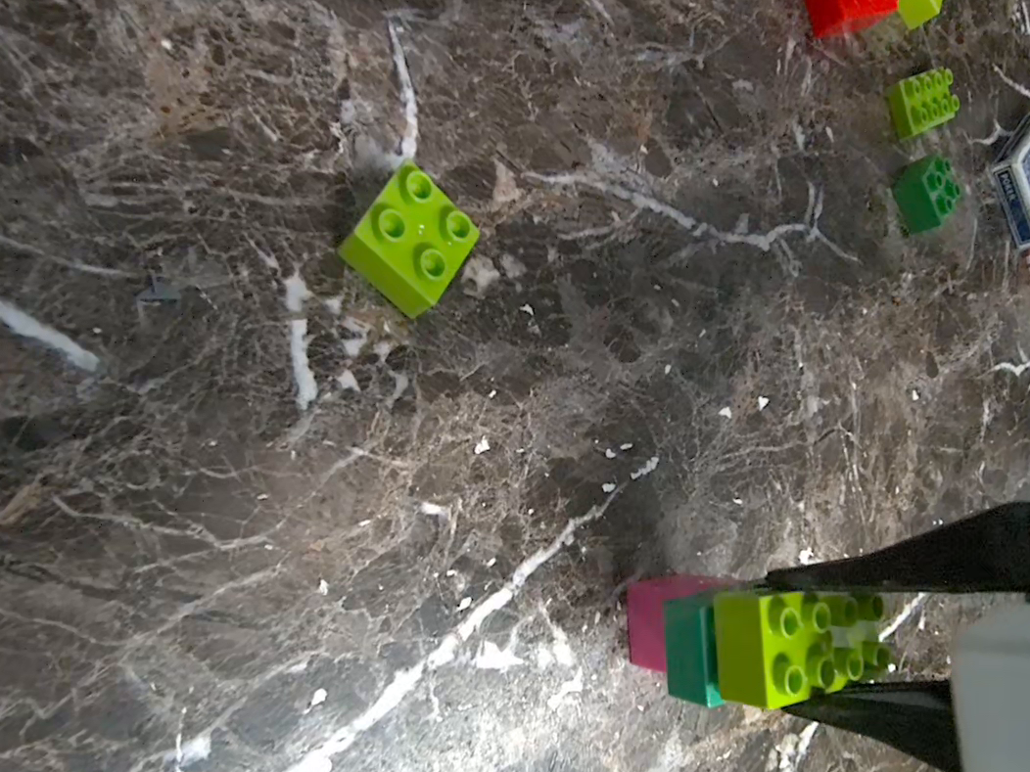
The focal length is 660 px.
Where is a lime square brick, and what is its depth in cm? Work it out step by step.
Location: (411, 242)
Opposite edges: (375, 286), (448, 199)
Apparent size = √((448 − 375)² + (286 − 199)²) = 114 px
Real size ≈ 3.5 cm
Depth = focal length × real size ÷ apparent size = 660 × 3.5 ÷ 114 = 20.3 cm
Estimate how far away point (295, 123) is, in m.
0.21
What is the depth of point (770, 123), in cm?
34.5
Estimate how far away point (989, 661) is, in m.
0.11
